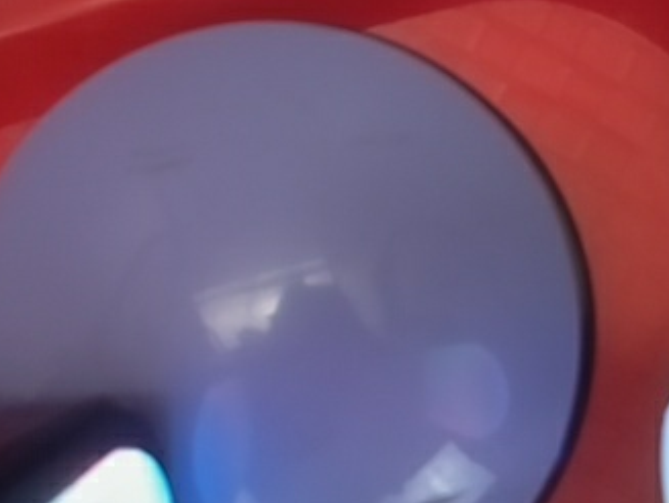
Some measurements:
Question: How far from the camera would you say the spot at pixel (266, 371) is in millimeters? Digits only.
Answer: 69

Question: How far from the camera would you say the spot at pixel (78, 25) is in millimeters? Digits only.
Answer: 100

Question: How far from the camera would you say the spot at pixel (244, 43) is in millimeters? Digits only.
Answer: 76

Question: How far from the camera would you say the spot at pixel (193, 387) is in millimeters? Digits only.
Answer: 69

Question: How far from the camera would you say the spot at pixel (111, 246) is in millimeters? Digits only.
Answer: 72

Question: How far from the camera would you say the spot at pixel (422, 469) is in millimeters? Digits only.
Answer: 68

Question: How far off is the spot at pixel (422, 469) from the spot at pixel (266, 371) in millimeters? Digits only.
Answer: 18

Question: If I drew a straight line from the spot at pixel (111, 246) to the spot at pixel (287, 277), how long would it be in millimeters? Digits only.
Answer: 18

